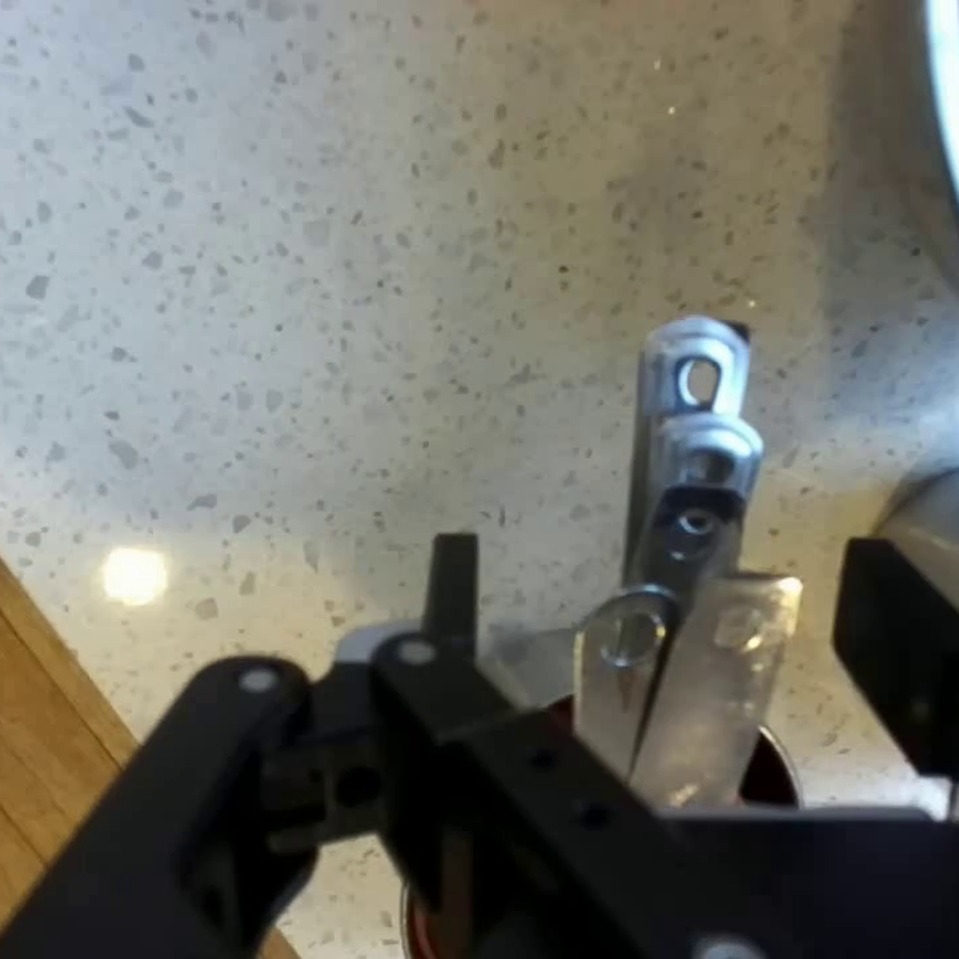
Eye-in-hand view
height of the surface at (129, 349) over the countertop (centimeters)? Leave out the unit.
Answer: 0.0
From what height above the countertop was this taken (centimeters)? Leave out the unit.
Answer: 21.0
